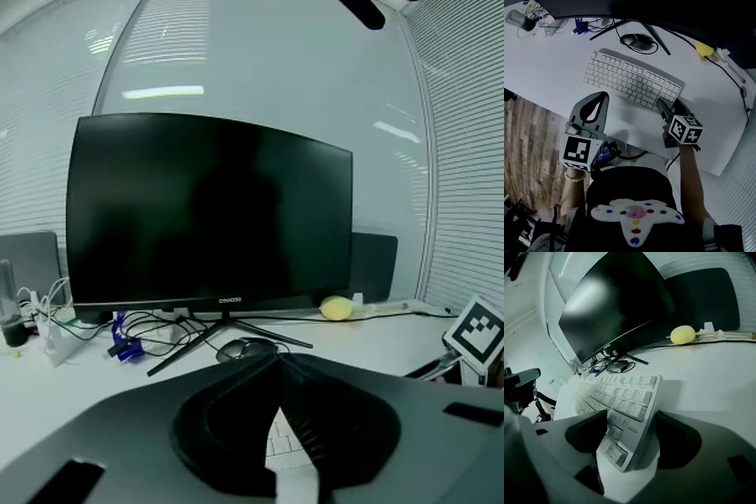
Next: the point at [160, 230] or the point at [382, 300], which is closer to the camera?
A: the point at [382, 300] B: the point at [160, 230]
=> B: the point at [160, 230]
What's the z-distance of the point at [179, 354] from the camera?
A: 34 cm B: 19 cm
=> A: 34 cm
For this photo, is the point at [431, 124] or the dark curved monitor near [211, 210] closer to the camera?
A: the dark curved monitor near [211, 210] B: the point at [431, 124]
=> A: the dark curved monitor near [211, 210]
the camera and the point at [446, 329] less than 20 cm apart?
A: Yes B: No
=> B: No
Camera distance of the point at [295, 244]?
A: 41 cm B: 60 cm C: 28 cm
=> A: 41 cm
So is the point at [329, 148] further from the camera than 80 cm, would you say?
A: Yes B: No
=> B: No
